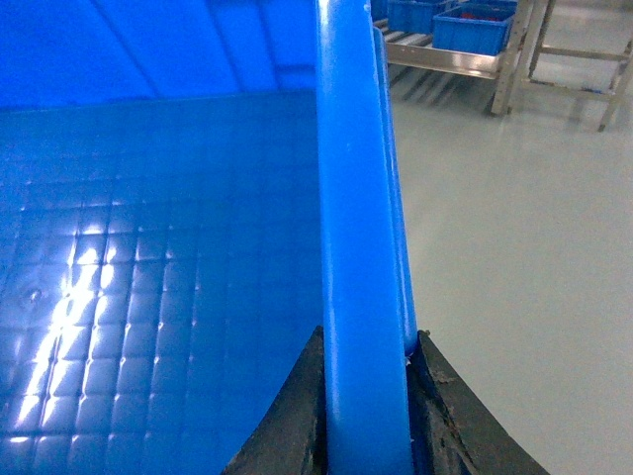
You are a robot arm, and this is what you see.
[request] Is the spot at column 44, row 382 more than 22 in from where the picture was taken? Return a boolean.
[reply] False
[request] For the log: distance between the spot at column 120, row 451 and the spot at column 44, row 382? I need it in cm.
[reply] 6.7 cm
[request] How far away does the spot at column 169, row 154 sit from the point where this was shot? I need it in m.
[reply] 0.286 m
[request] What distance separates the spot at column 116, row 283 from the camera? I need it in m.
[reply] 0.255 m
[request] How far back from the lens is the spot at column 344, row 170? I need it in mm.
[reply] 88 mm
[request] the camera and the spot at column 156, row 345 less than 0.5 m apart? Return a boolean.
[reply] True
